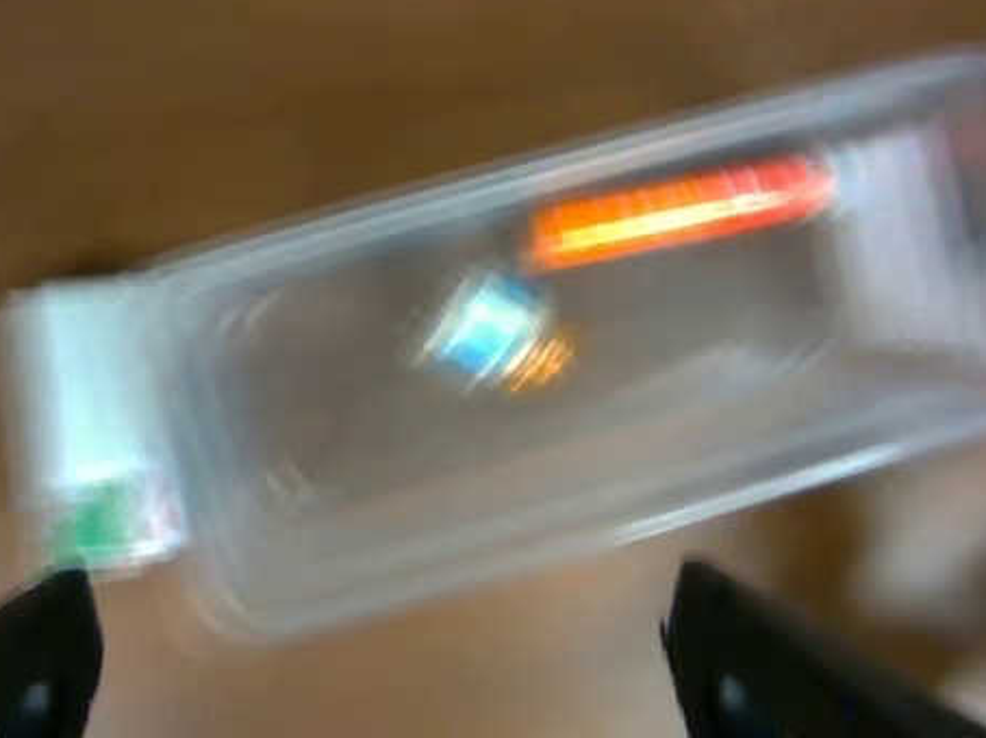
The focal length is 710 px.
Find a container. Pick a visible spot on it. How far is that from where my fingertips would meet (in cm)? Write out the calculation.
Where the fingertips would meet: pixel (385, 598), depth ≈ 9.5 cm
Container: pixel (535, 359), depth ≈ 33.9 cm
Forward = object depth − fingertip depth = 33.9 − 9.5 = 24.4 cm
Right of the fingertips ≈ 6.9 cm
Down from the fingertips ≈ -2.9 cm
Straight-line distance = √(forward² + right² + down²) = √(24.4² + 6.9² + (-2.9)²) = 25.5 cm
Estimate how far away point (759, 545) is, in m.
0.350
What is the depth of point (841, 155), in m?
0.341
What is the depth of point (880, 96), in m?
0.340
